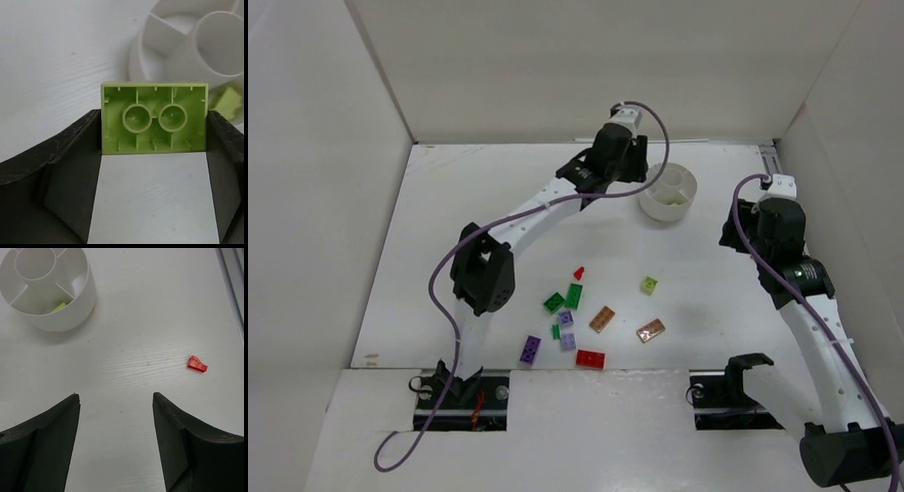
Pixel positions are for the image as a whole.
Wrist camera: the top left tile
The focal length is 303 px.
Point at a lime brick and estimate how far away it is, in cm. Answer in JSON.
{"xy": [154, 114], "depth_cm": 14.0}
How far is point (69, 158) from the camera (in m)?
0.10
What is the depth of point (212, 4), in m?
0.34
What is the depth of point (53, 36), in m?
0.35
